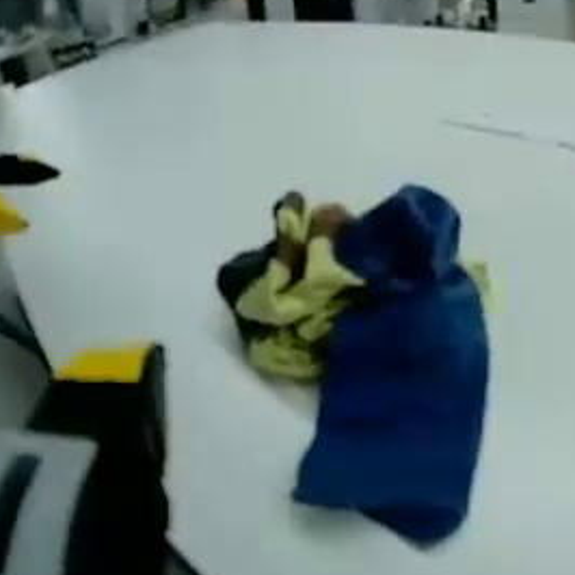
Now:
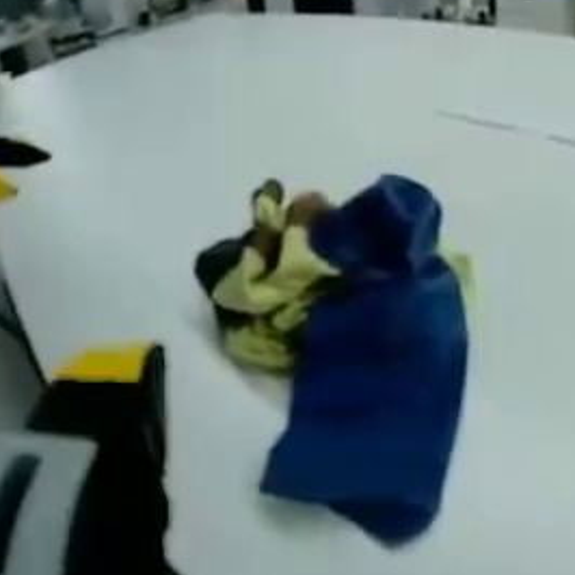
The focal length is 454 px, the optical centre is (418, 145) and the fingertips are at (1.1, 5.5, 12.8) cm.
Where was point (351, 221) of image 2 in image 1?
[373, 231]
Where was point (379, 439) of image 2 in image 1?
[407, 446]
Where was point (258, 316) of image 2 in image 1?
[283, 327]
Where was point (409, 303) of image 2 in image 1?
[432, 312]
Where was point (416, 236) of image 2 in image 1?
[438, 246]
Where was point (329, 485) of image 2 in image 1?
[359, 492]
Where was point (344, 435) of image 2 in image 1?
[372, 443]
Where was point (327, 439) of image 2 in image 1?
[355, 448]
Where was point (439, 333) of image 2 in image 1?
[461, 342]
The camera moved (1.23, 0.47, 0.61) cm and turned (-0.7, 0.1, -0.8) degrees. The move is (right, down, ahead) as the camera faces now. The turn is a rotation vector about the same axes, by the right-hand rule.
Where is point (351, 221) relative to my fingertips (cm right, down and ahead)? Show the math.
Same point in image 1: (373, 231)
Lens distortion: small
With the camera's turn undone = (373, 231) rotated by (0.7, -0.1, 0.8) degrees = (371, 225)
Disparity in x = 371 - 351 = 20 px
Pixels from centre = 371 - 418 = -47 px
Depth = (focal length * move right - pixels from centre * move ahead) / disparity = (454 * 1.23 - (-47) * 0.61) / 20 = (558.42 - (-28.67)) / 20 = 587.09 / 20 = 29.4 cm
Right of the camera = (x - centre x) * depth / focal length = (351 - 418) * 29.4 / 454 = -4.3 cm
Down from the camera = (y - centre y) * depth / focal length = (221 - 145) * 29.4 / 454 = 4.9 cm
Offset = (right, down, depth) - fingertips = (-4.3, 4.9, 29.4) - (1.1, 5.5, 12.8) = (-5.4, -0.6, 16.6) cm
Between the fingers? no
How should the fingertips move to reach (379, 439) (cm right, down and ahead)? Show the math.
Same point in image 1: (407, 446)
Lens distortion: too large to triangulate
Estimated depth ≈ 20.2 cm
Right of the camera ≈ -2.0 cm
Down from the camera ≈ 15.5 cm
Offset = (right, down, depth) - fingertips = (-2.0, 15.5, 20.2) - (1.1, 5.5, 12.8) = (-3.1, 10.0, 7.4) cm
Between the fingers? no
